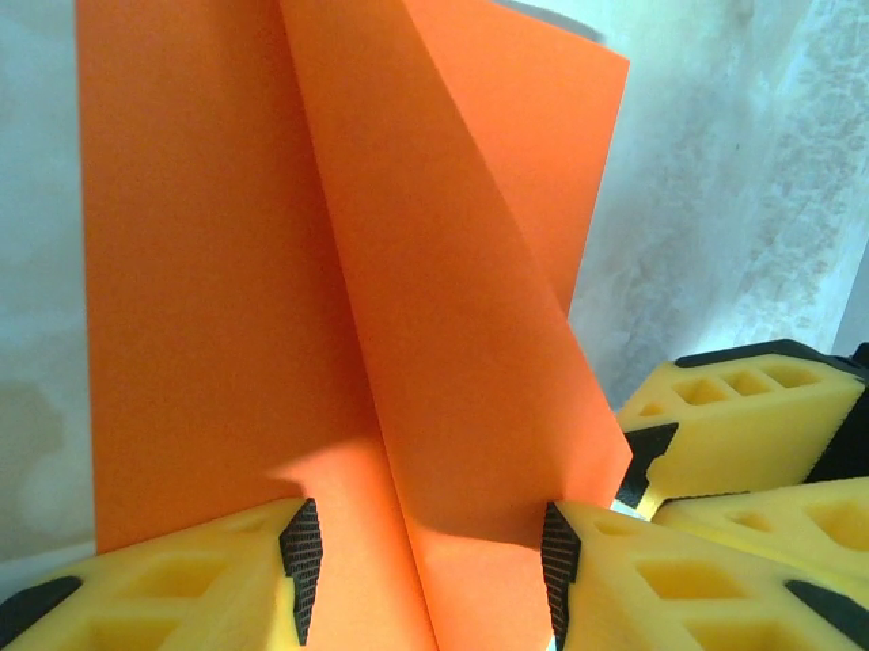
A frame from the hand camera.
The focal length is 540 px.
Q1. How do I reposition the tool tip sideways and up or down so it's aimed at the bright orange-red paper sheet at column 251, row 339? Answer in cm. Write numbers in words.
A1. Left by three centimetres, then up by four centimetres.

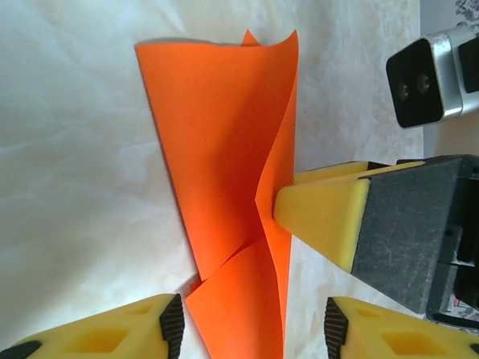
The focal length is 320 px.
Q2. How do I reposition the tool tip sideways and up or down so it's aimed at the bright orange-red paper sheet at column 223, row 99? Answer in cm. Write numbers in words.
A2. Left by one centimetre, then up by five centimetres.

